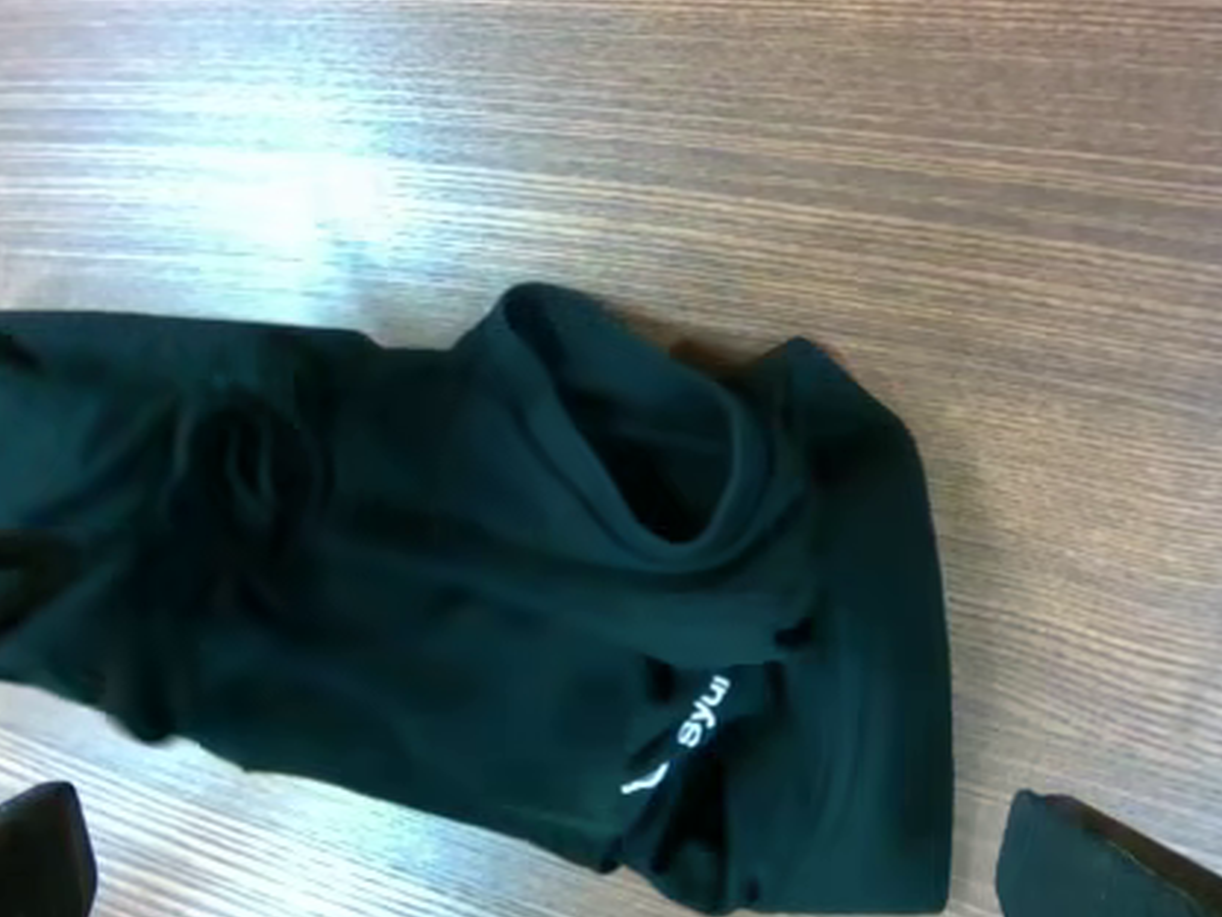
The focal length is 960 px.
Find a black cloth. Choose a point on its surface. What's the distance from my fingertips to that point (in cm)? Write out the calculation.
Where the fingertips would meet: at (564, 835), depth ≈ 9.5 cm
Black cloth: at (512, 577), depth ≈ 32.9 cm
Ahead = object depth - fingertip depth = 32.9 - 9.5 = 23.4 cm
Right of the fingertips ≈ -1.8 cm
Down from the fingertips ≈ -0.3 cm
Straight-line distance = √(ahead² + right² + down²) = √(23.4² + (-1.8)² + (-0.3)²) = 23.5 cm
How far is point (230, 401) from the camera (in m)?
0.356
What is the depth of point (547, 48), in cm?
32.3
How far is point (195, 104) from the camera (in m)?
0.371
